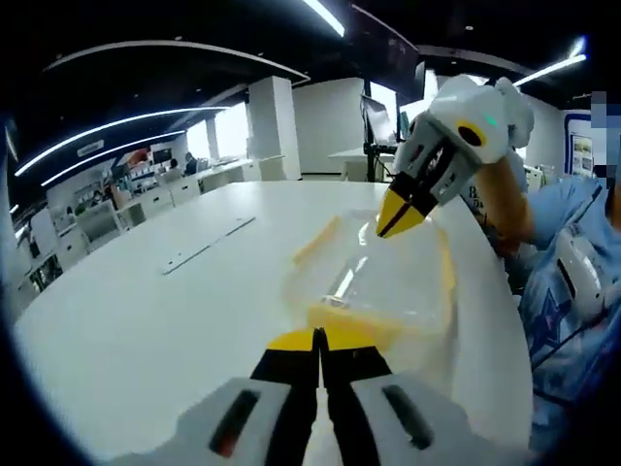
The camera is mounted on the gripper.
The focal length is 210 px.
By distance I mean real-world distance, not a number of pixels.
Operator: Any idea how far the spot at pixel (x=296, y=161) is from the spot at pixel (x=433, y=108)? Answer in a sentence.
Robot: I'd say 454 cm.
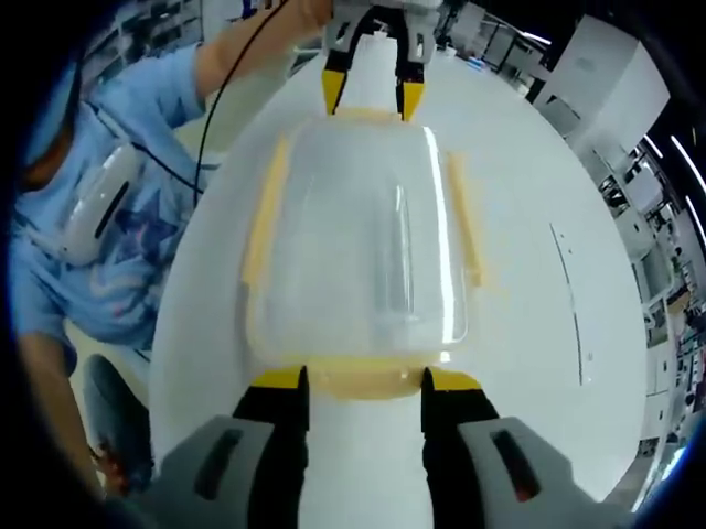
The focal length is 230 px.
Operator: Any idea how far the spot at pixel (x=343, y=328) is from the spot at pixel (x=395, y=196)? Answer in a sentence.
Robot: I'd say 16 cm.
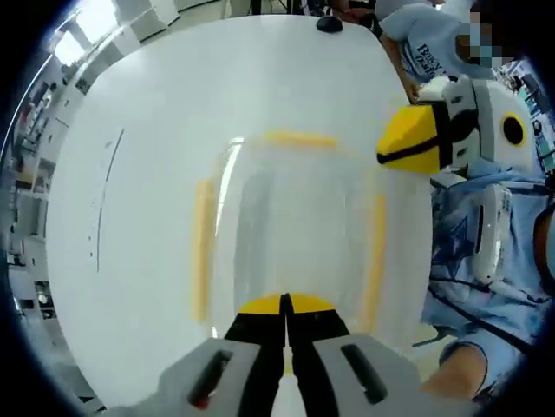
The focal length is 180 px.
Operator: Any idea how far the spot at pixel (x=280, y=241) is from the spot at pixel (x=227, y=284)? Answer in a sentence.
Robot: I'd say 8 cm.
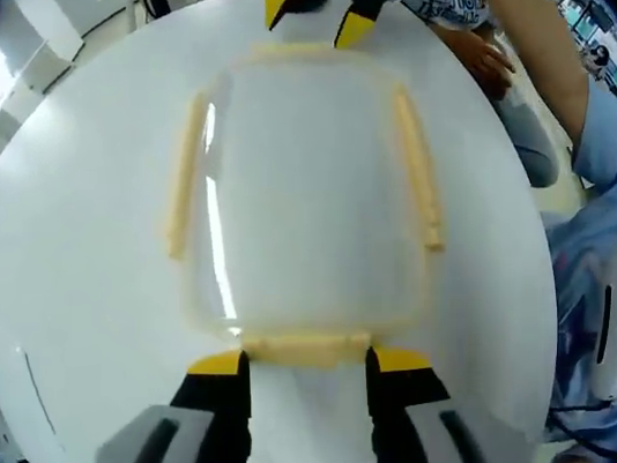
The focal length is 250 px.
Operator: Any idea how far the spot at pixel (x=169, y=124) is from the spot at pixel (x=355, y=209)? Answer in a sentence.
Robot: I'd say 15 cm.
